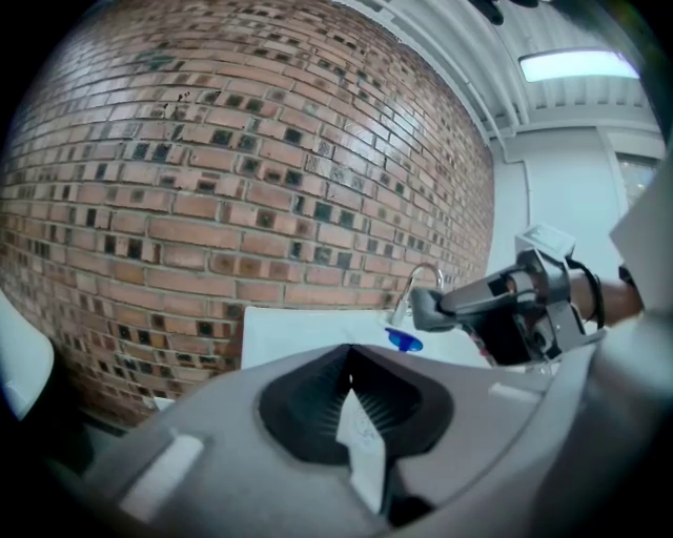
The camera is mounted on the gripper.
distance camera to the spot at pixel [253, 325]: 34.5 centimeters.
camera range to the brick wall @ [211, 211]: 29.4 centimeters.
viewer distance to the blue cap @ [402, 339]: 14.4 centimeters.
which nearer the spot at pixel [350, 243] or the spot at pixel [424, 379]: The spot at pixel [424, 379].
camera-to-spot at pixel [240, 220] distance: 33.0 centimeters.
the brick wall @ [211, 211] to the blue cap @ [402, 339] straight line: 44.3 centimeters.
